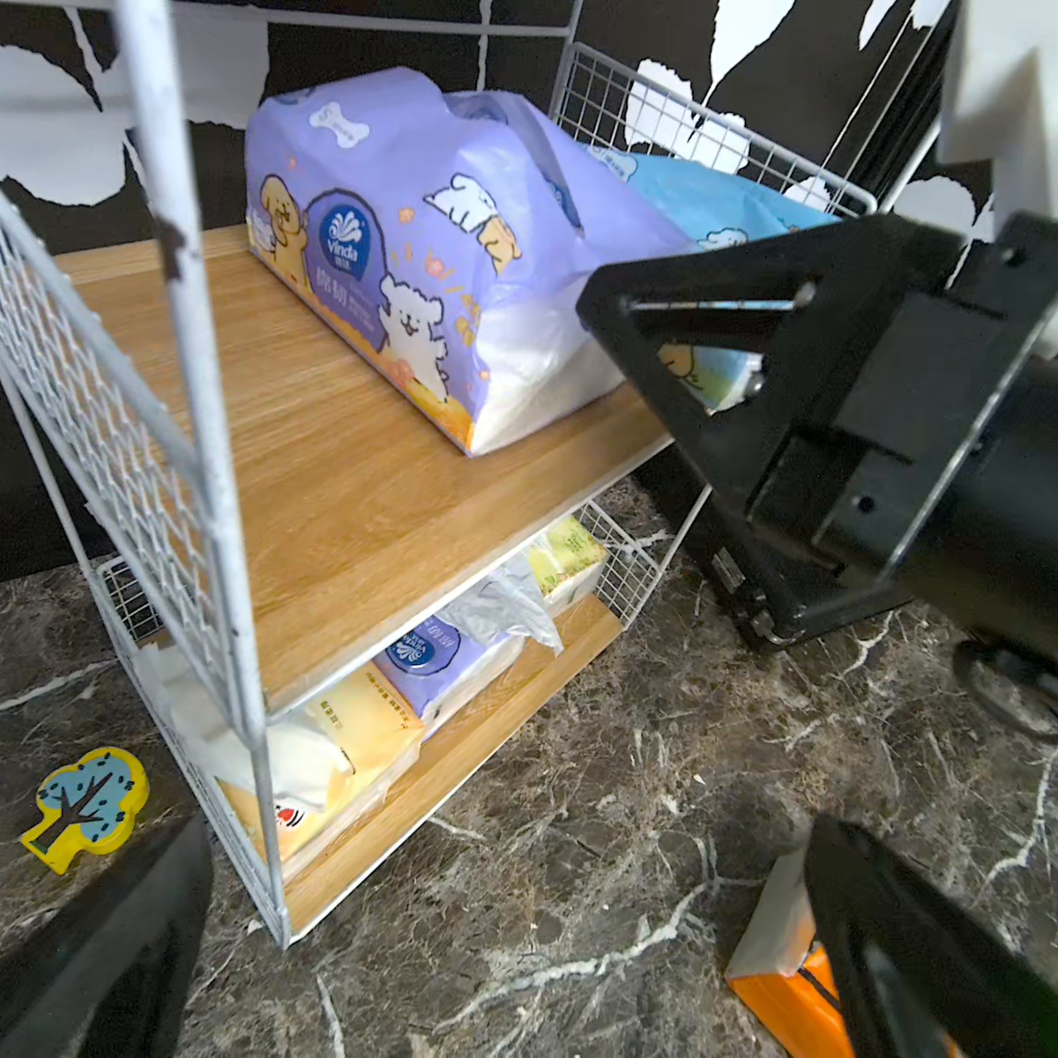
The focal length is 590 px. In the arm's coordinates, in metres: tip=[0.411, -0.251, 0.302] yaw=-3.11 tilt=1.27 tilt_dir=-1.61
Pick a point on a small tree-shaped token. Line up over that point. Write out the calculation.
Small tree-shaped token: pixel (90, 799)
Going straight down, the gripper lands at: (382, 1051)
Offset right in the image: about -0.168 m
Offset up in the image: about 0.090 m
Image right, in the arm's axes = (cos(yaw), sin(yaw)) = (cos(-3.11), sin(-3.11)) = (-1.000, -0.032)
Image up, in the arm's axes = (-sin(yaw), cos(yaw)) = (0.032, -1.000)
Move = offset right * image right + offset up * image up = -0.168 * (-1.000, -0.032) + 0.090 * (0.032, -1.000) = (0.171, -0.085) m
New position = tip + move = (0.411, -0.251) + (0.171, -0.085) = (0.582, -0.336) m
Distance to move = sqrt(0.171^2 + (-0.085)^2) = 0.191 m
Lined up to begin with (within 0.02 m)? 0.191 >= 0.02, so no
